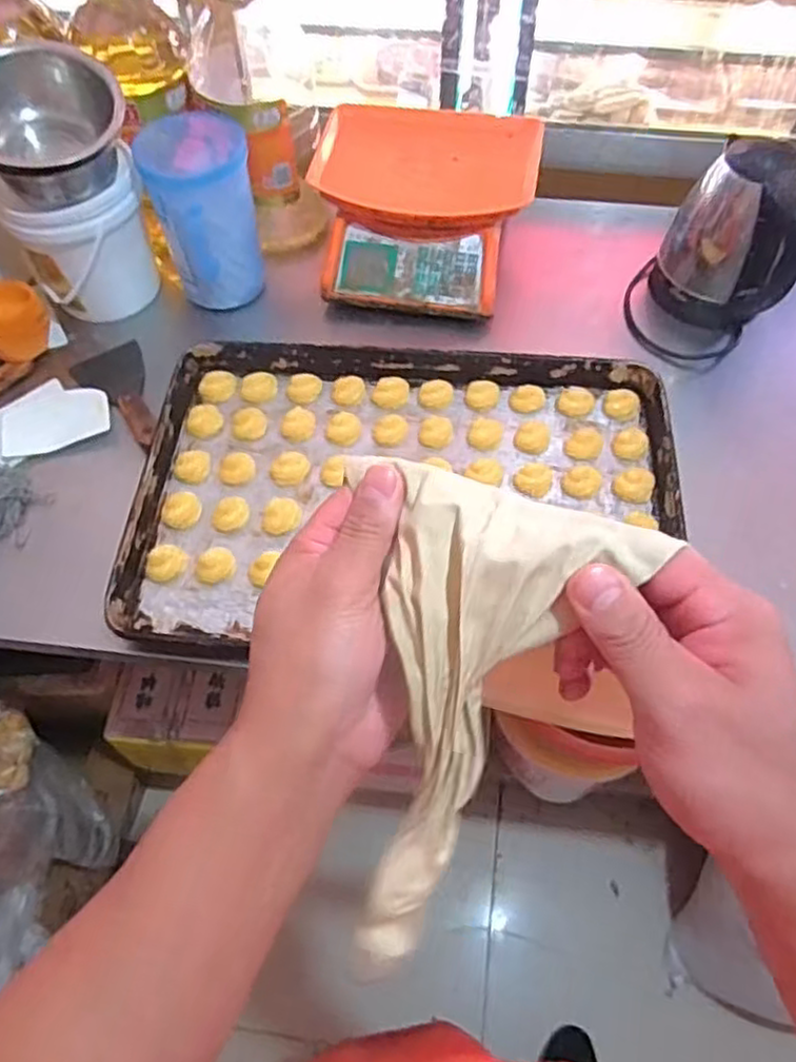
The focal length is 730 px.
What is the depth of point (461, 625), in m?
0.262
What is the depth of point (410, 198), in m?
0.918
